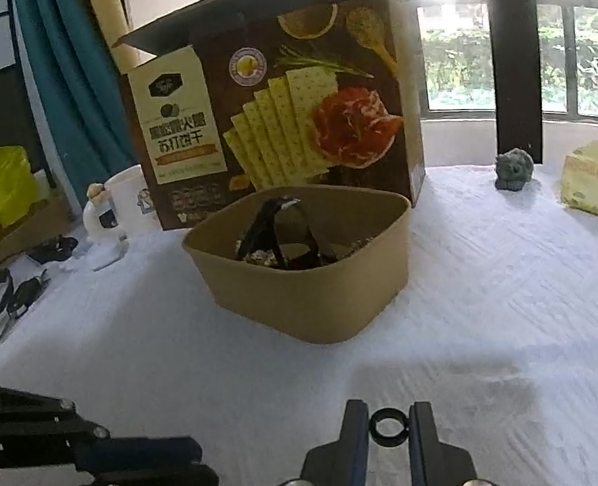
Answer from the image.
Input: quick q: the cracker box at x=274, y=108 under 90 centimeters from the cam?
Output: Yes.
